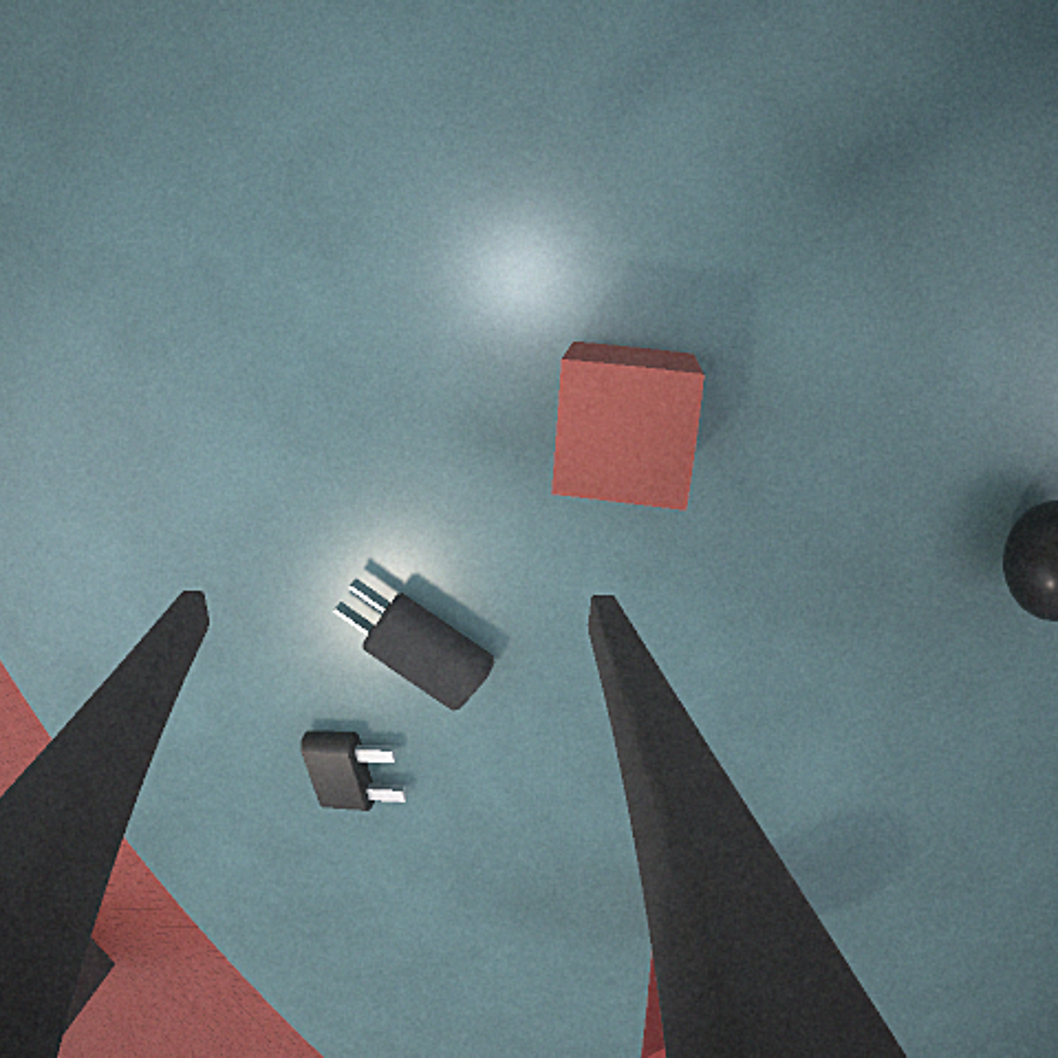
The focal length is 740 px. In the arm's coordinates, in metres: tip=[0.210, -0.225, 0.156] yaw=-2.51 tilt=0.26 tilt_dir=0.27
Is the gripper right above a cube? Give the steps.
Cube: pixel (627, 424)
Where the gripper would land: (514, 432)
Offset right in the image ≈ 0.037 m
Offset up in the image ≈ 0.015 m
Image right, in the arm's axes = (cos(yaw), sin(yaw)) = (cos(-2.51), sin(-2.51)) = (-0.807, -0.590)
Image up, in the arm's axes = (-sin(yaw), cos(yaw)) = (0.590, -0.807)
Move = offset right × image right + offset up × image up = 0.037 × (-0.807, -0.590) + 0.015 × (0.590, -0.807) = (-0.021, -0.034) m
New position = tip + move = (0.210, -0.225) + (-0.021, -0.034) = (0.189, -0.259) m
Length of the move = √((-0.021)² + (-0.034)²) = 0.040 m
Lined up (within 0.02 m)? 0.040 ≥ 0.02, so no
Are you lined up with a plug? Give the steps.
Plug: pixel (419, 646)
Where the gripper would land: (514, 432)
Offset right in the image ≈ -0.028 m
Offset up in the image ≈ -0.076 m
Image right, in the arm's axes = (cos(yaw), sin(yaw)) = (cos(-2.51), sin(-2.51)) = (-0.807, -0.590)
Image up, in the arm's axes = (-sin(yaw), cos(yaw)) = (0.590, -0.807)
Move = offset right × image right + offset up × image up = -0.028 × (-0.807, -0.590) + (-0.076) × (0.590, -0.807) = (-0.022, 0.078) m
New position = tip + move = (0.210, -0.225) + (-0.022, 0.078) = (0.188, -0.147) m
Length of the move = √((-0.022)² + 0.078²) = 0.081 m
Lined up (within 0.02 m)? 0.081 ≥ 0.02, so no
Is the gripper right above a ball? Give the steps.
Ball: pixel (1056, 560)
Where the gripper would land: (514, 432)
Offset right in the image ≈ 0.181 m
Offset up in the image ≈ -0.012 m
Image right, in the arm's axes = (cos(yaw), sin(yaw)) = (cos(-2.51), sin(-2.51)) = (-0.807, -0.590)
Image up, in the arm's axes = (-sin(yaw), cos(yaw)) = (0.590, -0.807)
Move = offset right × image right + offset up × image up = 0.181 × (-0.807, -0.590) + (-0.012) × (0.590, -0.807) = (-0.153, -0.097) m
New position = tip + move = (0.210, -0.225) + (-0.153, -0.097) = (0.057, -0.322) m
Length of the move = √((-0.153)² + (-0.097)²) = 0.181 m
Lined up (within 0.02 m)? 0.181 ≥ 0.02, so no
